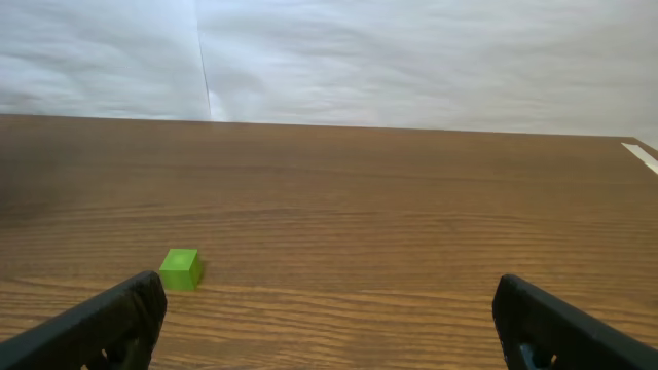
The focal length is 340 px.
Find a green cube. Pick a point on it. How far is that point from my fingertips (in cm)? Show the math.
Where the fingertips would meet: at (328, 292), depth ≈ 9.9 cm
Green cube: at (181, 265), depth ≈ 29.9 cm
Forward = object depth - fingertip depth = 29.9 - 9.9 = 20.0 cm
Right of the fingertips ≈ -13.0 cm
Down from the fingertips ≈ 3.8 cm
Straight-line distance = √(forward² + right² + down²) = √(20.0² + (-13.0)² + 3.8²) = 24.2 cm
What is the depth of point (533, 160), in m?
0.535
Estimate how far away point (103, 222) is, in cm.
38.4
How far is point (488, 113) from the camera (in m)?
0.608
